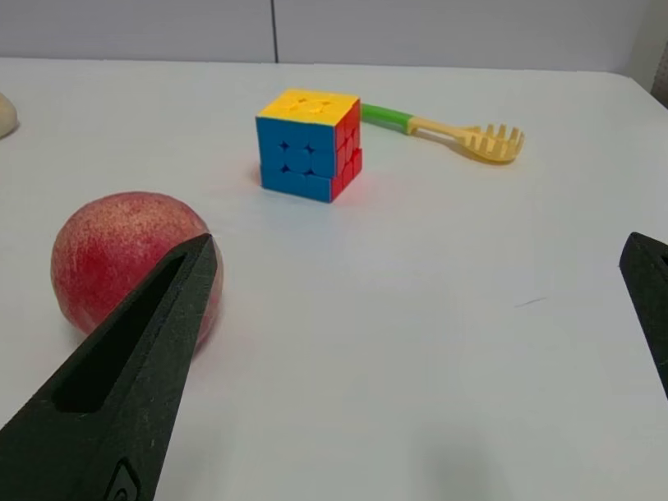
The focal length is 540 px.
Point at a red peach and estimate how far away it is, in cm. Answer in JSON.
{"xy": [124, 257], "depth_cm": 21.5}
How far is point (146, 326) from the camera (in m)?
0.089
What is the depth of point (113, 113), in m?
0.491
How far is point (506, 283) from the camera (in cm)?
30.0
